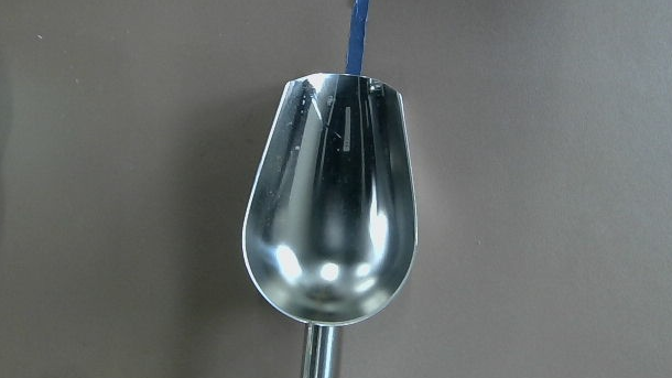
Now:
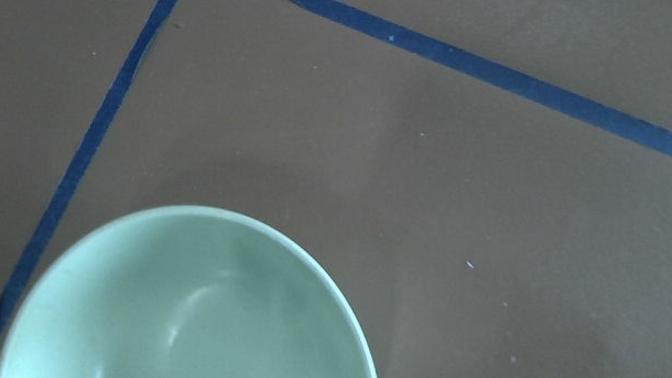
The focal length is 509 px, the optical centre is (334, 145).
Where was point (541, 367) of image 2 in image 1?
[91, 76]
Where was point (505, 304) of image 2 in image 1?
[63, 49]
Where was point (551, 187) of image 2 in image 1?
out of view
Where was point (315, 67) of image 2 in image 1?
out of view
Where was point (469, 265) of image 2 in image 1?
[38, 34]
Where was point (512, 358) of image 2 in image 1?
[75, 78]
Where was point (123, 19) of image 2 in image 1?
out of view
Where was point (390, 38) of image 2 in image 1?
out of view
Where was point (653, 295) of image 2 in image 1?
[139, 12]
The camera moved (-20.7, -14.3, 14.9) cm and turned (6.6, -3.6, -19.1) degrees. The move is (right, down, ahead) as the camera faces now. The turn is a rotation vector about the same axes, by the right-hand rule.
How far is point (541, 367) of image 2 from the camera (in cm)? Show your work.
Same point in image 1: (91, 76)
Lens distortion: small
With the camera's turn undone = (91, 76) rotated by (-6.6, 3.6, 19.1) degrees = (157, 68)
Disparity in x = 157 - 541 = -384 px
Pixels from centre = 157 - 334 = -177 px
Depth = (focal length × move right - pixels from centre × move ahead) / disparity = (509 × (-20.7) - (-177) × 14.9) / (-384) = (-10536.3 - (-2637.3)) / (-384) = -7899 / (-384) = 20.6 cm
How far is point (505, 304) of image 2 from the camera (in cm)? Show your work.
Same point in image 1: (63, 49)
Lens distortion: small
With the camera's turn undone = (63, 49) rotated by (-6.6, 3.6, 19.1) degrees = (142, 36)
Disparity in x = 142 - 505 = -363 px
Pixels from centre = 142 - 334 = -192 px
Depth = (focal length × move right - pixels from centre × move ahead) / disparity = (509 × (-20.7) - (-192) × 14.9) / (-363) = (-10536.3 - (-2860.8)) / (-363) = -7675.5 / (-363) = 21.1 cm
